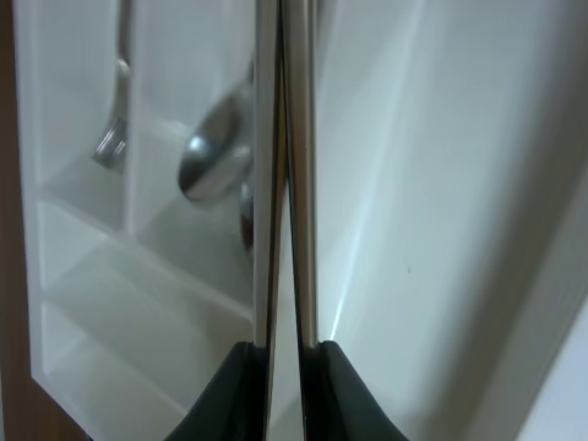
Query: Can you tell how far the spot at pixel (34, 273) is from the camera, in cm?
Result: 28.8 centimeters or so.
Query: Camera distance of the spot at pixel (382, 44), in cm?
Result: The camera is 17.0 centimeters from the spot at pixel (382, 44).
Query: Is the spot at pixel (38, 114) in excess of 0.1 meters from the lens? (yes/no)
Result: Yes
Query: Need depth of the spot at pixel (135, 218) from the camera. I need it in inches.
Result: It's roughly 9.1 inches from the lens.
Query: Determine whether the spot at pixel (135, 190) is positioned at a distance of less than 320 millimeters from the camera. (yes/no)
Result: Yes
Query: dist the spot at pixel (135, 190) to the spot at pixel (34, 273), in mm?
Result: approx 130 millimeters
